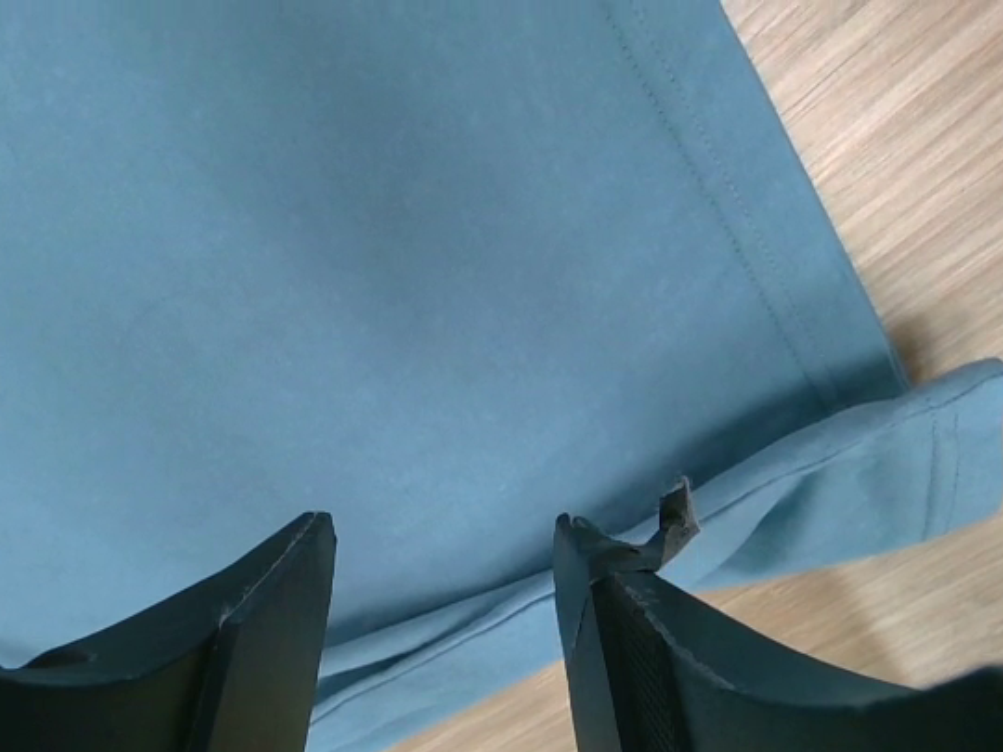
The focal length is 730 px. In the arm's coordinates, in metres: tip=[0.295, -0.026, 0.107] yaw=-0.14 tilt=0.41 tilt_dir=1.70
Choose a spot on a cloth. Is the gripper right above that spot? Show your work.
Cloth: pixel (444, 277)
Where the gripper would land: (480, 363)
Offset right in the image ≈ -0.011 m
Offset up in the image ≈ 0.028 m
Image right, in the arm's axes = (cos(yaw), sin(yaw)) = (cos(-0.14), sin(-0.14)) = (0.990, -0.140)
Image up, in the arm's axes = (-sin(yaw), cos(yaw)) = (0.140, 0.990)
Move = offset right * image right + offset up * image up = -0.011 * (0.990, -0.140) + 0.028 * (0.140, 0.990) = (-0.007, 0.029) m
Goal = tip + move = (0.295, -0.026) + (-0.007, 0.029) = (0.288, 0.003) m
Distance to move = sqrt((-0.007)^2 + 0.029^2) = 0.030 m
Lined up (within 0.02 m)? 0.030 >= 0.02, so no
